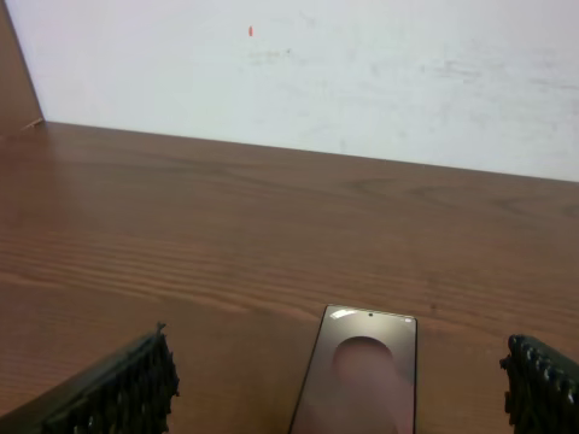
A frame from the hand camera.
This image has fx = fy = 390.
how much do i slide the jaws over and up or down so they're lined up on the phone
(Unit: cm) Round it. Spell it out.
Right one centimetre, down fifteen centimetres
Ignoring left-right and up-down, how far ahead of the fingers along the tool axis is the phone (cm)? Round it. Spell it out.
Twelve centimetres
